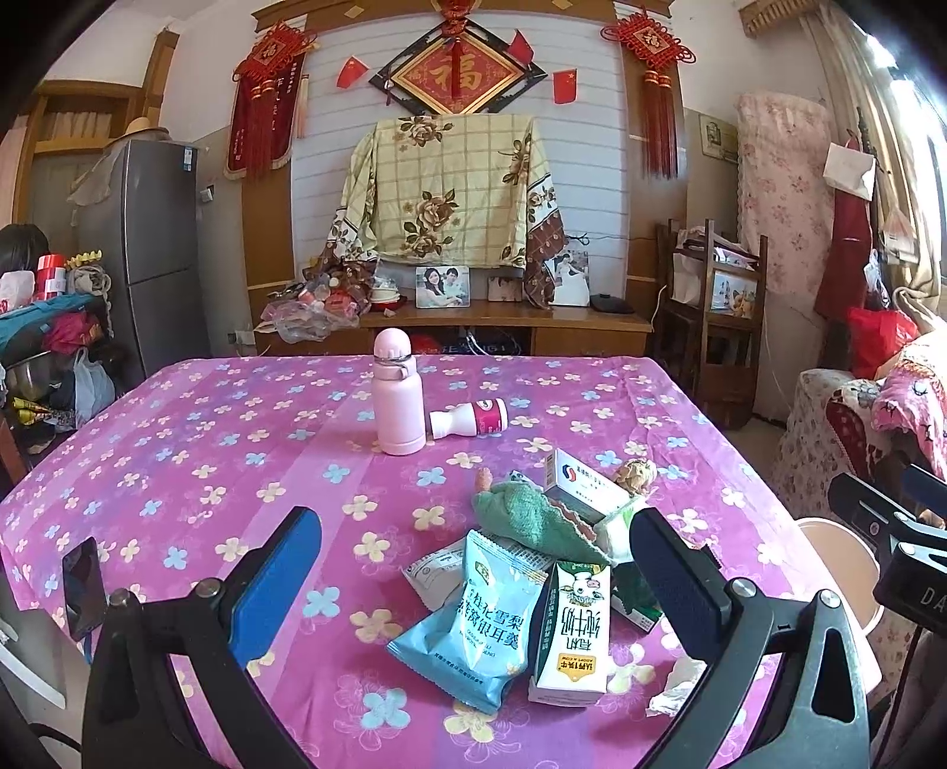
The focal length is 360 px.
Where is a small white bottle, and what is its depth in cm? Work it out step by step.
Pixel: (481, 417)
Edge pixels: (431, 424), (506, 414)
Size in the image = √((506 − 431)² + (424 − 414)²) = 76 px
Actual size ≈ 10.9 cm
Depth = focal length × actual size / size in the image = 360 × 10.9 / 76 = 51.6 cm
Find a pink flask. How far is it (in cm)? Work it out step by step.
Pixel: (396, 385)
Edge pixels: (391, 328), (403, 455)
Size in the image = √((403 − 391)² + (455 − 328)²) = 128 px
Actual size ≈ 17.1 cm
Depth = focal length × actual size / size in the image = 360 × 17.1 / 128 = 48.1 cm
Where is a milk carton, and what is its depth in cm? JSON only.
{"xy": [570, 671], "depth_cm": 18.7}
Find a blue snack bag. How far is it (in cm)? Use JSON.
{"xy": [472, 645], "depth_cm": 20.6}
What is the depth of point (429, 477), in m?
0.451
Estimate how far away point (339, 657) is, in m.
0.225
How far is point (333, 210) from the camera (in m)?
1.565
